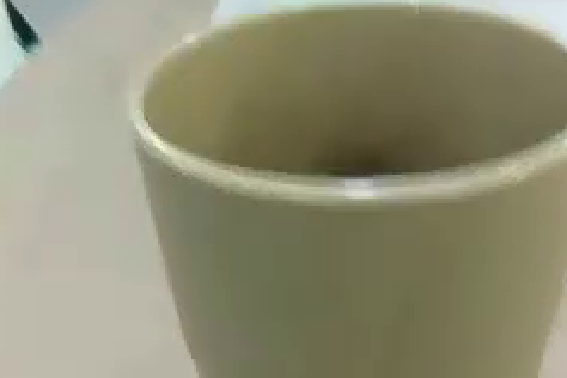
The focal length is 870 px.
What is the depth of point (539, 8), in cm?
52.8
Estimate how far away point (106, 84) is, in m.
0.545
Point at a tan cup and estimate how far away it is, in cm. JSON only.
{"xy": [427, 245], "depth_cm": 12.9}
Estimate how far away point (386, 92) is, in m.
0.199
